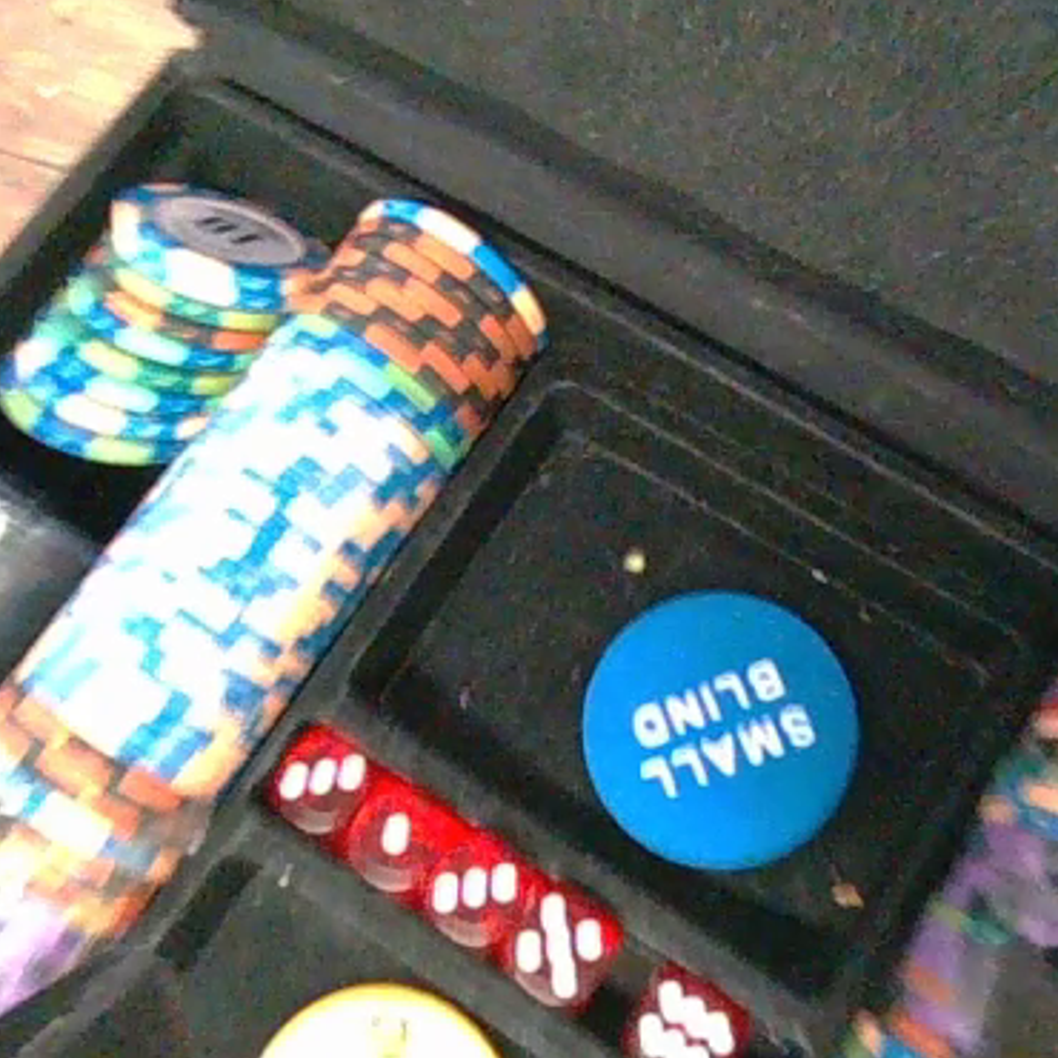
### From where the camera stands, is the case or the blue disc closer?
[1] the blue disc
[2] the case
[2] the case

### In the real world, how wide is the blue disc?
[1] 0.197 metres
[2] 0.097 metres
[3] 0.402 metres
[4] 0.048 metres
[4] 0.048 metres

